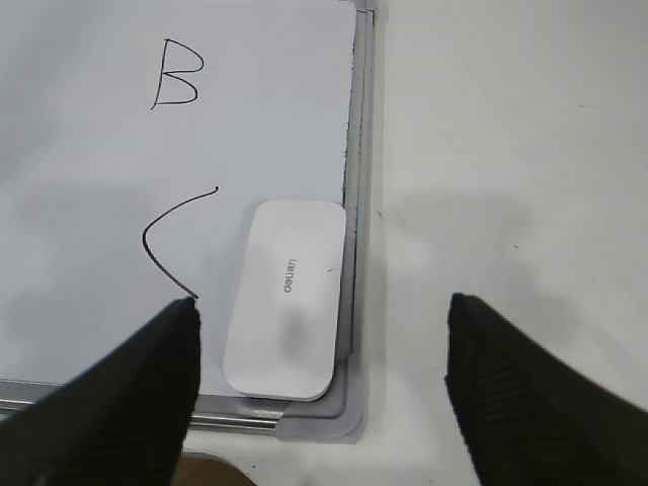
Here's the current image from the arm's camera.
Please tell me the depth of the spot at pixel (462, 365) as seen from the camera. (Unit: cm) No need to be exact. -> 11 centimetres
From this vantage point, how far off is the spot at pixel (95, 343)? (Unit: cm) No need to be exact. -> 31 centimetres
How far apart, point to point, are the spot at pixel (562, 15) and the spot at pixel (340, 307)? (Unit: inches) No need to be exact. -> 15 inches
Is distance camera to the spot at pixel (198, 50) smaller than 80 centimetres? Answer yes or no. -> Yes
